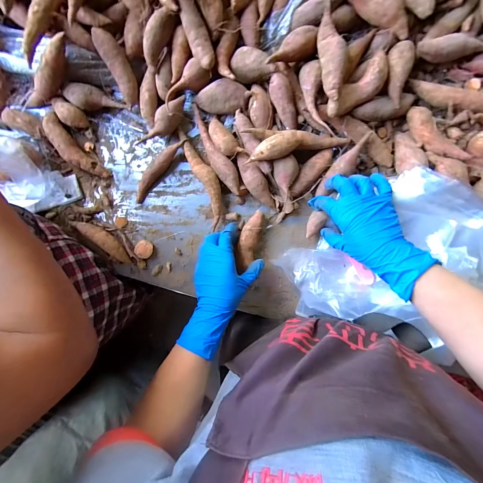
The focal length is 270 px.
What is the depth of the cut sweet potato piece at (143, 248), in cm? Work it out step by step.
Endpoints: (133, 250), (153, 249)
Real span ~ 3.5 cm
Span in pixels = sqrt((153 - 133)**2 + (250 - 249)**2) = 20 px
Distance = focal length * real span / span in pixels = 270 * 3.5 / 20 = 47.2 cm
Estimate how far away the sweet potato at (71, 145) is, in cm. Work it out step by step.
Endpoints: (46, 113), (108, 178)
Real span ~ 15.3 cm
Span in pixels = sqrt((108 - 46)**2 + (178 - 113)**2) = 90 px
Distance = focal length * real span / span in pixels = 270 * 15.3 / 90 = 45.9 cm
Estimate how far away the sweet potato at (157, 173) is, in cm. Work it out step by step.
Endpoints: (186, 137), (136, 201)
Real span ~ 13.6 cm
Span in pixels = sqrt((186 - 136)**2 + (201 - 137)**2) = 81 px
Distance = focal length * real span / span in pixels = 270 * 13.6 / 81 = 45.3 cm
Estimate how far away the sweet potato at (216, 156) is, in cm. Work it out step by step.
Endpoints: (193, 104), (239, 196)
Real span ~ 16.6 cm
Span in pixels = sqrt((239 - 193)**2 + (196 - 104)**2) = 103 px
Distance = focal length * real span / span in pixels = 270 * 16.6 / 103 = 43.5 cm
